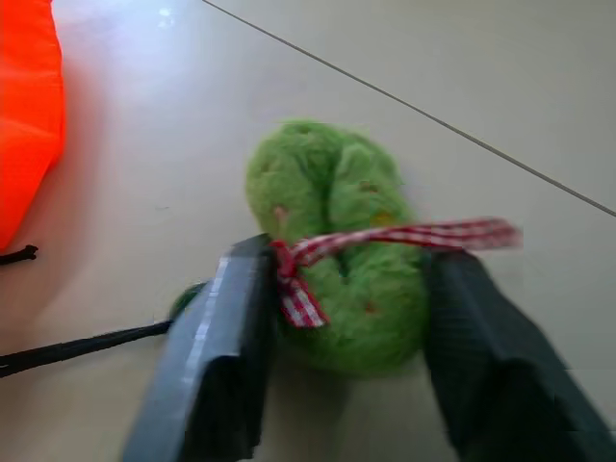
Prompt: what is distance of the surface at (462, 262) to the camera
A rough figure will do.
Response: 3in.

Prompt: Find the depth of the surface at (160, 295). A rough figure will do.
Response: 4in.

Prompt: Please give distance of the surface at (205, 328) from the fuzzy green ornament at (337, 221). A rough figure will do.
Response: 2in.

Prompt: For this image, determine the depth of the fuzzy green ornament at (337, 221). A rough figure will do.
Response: 4in.

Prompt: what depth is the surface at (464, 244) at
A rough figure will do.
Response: 3in.

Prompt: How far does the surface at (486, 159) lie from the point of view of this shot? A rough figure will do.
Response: 6in.

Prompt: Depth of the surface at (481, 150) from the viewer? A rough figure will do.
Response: 6in.

